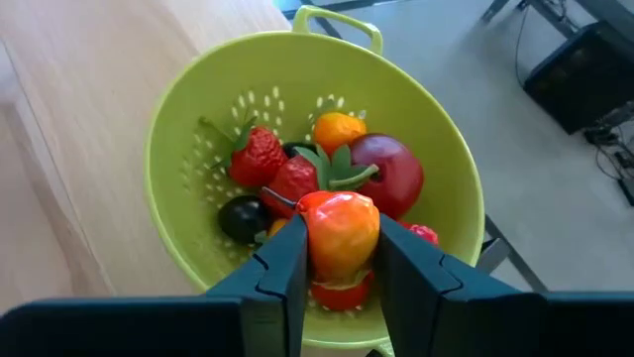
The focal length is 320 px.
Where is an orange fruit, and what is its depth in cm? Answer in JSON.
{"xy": [340, 128], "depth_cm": 17.7}
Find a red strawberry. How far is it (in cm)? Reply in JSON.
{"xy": [259, 159], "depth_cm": 16.2}
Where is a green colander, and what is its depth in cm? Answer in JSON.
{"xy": [271, 75], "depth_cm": 17.7}
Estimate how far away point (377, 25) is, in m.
2.17
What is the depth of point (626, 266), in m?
1.79
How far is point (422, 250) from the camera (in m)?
0.08
